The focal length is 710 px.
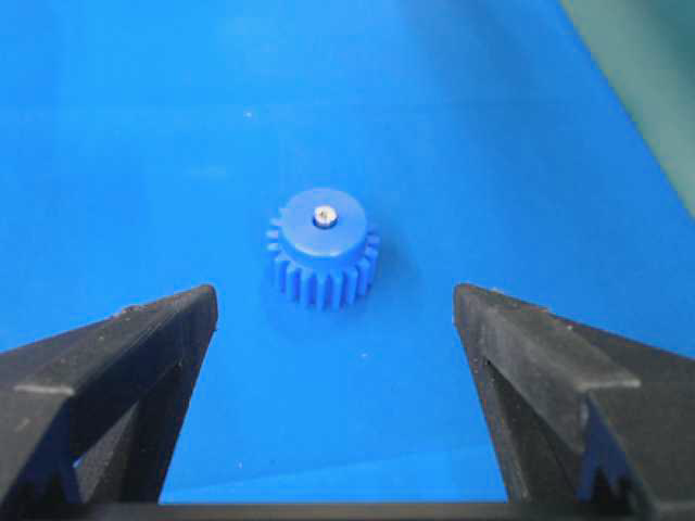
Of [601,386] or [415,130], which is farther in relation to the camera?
[415,130]

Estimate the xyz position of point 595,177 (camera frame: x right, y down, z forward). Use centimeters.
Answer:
(17.4, -6.4, 48.6)

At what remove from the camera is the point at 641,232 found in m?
0.457

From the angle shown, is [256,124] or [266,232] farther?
[256,124]

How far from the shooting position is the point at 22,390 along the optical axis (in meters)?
0.089

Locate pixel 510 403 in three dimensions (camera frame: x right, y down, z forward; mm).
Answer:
(31, 25, 131)

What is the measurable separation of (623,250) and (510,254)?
75 millimetres

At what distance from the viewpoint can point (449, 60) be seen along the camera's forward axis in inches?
21.90

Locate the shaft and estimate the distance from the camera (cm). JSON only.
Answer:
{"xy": [324, 218], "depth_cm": 38.4}

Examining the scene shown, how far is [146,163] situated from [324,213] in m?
0.145

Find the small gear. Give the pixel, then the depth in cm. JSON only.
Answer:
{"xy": [321, 259], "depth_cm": 37.5}

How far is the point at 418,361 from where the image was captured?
0.385 m

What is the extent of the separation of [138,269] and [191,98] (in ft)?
0.513

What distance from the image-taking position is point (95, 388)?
96 millimetres

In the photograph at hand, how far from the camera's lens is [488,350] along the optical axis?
134 millimetres

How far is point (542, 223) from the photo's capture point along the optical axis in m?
0.455

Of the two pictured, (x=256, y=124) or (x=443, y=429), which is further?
(x=256, y=124)

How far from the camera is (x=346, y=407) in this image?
36.4 cm

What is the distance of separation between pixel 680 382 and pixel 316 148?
40.6 cm
